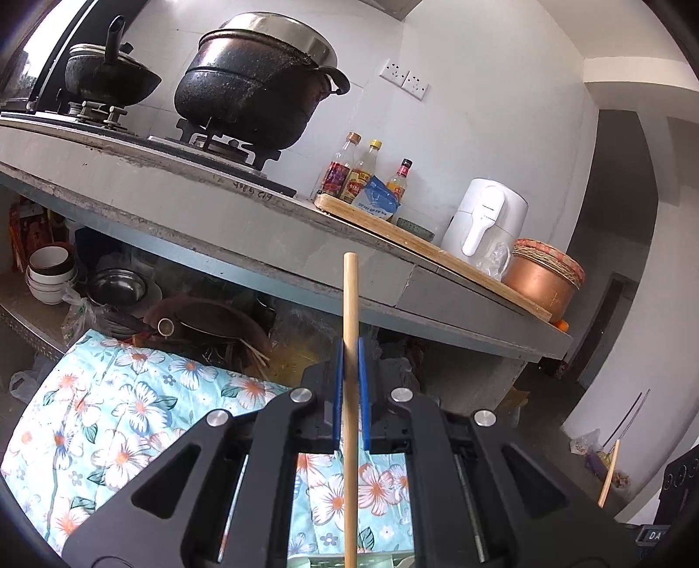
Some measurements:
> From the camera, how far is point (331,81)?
39.6 cm
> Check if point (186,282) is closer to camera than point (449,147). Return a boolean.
true
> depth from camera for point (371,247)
29.2 cm
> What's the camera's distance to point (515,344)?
44.0 cm
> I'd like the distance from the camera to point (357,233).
28.2 cm
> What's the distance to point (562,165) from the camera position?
106.2 cm
